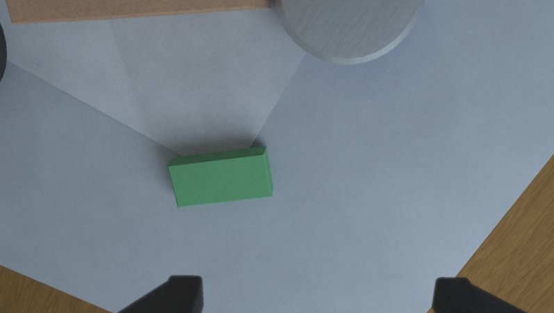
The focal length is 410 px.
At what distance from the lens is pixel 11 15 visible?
0.593 feet

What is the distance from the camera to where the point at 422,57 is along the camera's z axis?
0.269m

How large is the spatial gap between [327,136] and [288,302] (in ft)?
0.481

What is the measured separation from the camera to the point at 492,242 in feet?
3.435

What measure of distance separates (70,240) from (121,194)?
63mm

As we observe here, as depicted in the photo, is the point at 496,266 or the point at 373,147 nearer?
the point at 373,147

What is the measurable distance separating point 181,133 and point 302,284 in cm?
15.4

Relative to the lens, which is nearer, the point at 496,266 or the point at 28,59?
the point at 28,59

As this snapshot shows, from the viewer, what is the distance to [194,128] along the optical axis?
29.3cm

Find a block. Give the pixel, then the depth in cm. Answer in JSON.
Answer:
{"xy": [221, 176], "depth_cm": 28.7}

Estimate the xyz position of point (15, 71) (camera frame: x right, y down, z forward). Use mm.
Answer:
(-180, -59, 288)

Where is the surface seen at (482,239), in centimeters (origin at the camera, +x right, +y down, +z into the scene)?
(15.6, 6.3, 31.1)

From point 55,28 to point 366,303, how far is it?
30.7 cm

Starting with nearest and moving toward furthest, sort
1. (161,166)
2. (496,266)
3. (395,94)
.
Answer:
(395,94), (161,166), (496,266)

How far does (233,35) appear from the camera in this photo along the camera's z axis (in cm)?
27.0

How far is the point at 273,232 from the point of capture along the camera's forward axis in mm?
319

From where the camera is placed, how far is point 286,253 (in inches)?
12.79

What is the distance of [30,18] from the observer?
0.593ft
